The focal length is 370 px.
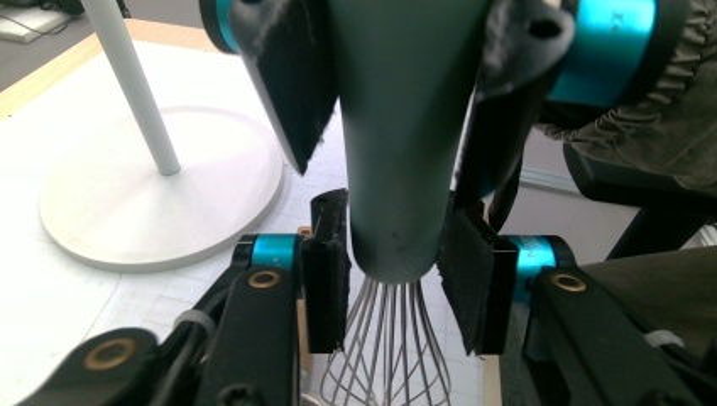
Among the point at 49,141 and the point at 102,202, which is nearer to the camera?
the point at 102,202

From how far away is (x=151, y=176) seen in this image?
335 mm

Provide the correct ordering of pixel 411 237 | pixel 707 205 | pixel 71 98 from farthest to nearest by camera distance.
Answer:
1. pixel 71 98
2. pixel 707 205
3. pixel 411 237

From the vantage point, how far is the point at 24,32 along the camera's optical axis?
5.305ft

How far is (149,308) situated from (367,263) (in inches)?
9.32

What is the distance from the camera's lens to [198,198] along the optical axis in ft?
1.06

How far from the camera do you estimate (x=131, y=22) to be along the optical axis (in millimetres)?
552

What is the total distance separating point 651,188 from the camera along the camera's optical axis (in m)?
0.31

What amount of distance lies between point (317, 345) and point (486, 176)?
0.173ft

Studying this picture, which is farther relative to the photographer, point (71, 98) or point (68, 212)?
point (71, 98)

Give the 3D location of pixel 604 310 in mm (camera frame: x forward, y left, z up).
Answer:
(61, -41, -18)

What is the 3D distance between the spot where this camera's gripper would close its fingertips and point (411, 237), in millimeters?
26

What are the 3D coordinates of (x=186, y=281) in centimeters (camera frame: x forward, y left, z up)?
(28.3, 13.3, -6.1)

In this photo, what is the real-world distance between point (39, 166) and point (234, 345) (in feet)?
1.37

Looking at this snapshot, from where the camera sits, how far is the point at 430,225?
0.286ft

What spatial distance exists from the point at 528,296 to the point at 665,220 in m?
0.40

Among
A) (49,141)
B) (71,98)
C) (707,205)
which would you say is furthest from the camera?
(71,98)

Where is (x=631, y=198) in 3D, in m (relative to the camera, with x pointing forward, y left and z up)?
(0.322, -0.241, 0.003)

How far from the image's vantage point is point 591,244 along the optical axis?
1.10 m

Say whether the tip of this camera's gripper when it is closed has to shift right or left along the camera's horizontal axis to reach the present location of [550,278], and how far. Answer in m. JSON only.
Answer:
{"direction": "right", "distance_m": 0.027}

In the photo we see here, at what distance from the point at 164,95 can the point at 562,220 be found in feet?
3.76

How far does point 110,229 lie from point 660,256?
0.49 metres

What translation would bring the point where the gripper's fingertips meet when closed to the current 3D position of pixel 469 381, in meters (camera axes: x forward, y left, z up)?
(0.137, -0.066, -0.115)

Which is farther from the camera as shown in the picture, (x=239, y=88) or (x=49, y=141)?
(x=239, y=88)

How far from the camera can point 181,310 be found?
0.27 meters

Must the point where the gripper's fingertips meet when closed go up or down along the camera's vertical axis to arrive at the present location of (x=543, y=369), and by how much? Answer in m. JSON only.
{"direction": "down", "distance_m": 0.025}

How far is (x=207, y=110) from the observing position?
401 millimetres
